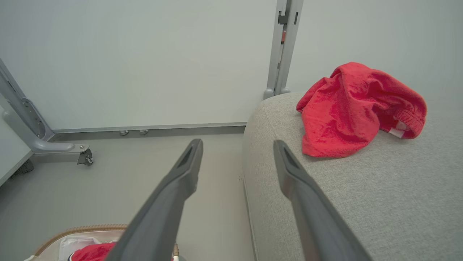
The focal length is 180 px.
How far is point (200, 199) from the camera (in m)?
0.583
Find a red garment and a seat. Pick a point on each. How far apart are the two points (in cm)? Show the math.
Red garment: at (354, 109), depth ≈ 23.6 cm
Seat: at (362, 202), depth ≈ 20.2 cm
Difference across the image ≈ 11.3 cm
Depth difference = 23.6 − 20.2 = 3.4 cm
Straight-line distance = √(difference across the image² + depth difference²) = √(11.3² + 3.4²) = 11.8 cm
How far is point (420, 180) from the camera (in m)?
0.210
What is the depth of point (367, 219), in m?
0.188
